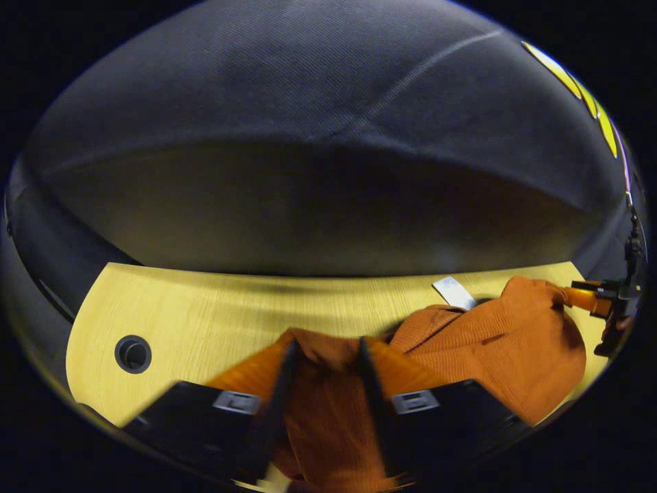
depth reading for the spot at pixel (313, 276)	29 centimeters
distance from camera to the spot at pixel (476, 171)	16 centimeters
the spot at pixel (360, 215) to the spot at pixel (482, 204) straight line	14 centimeters
the spot at pixel (155, 312) depth from viewpoint	21 centimeters
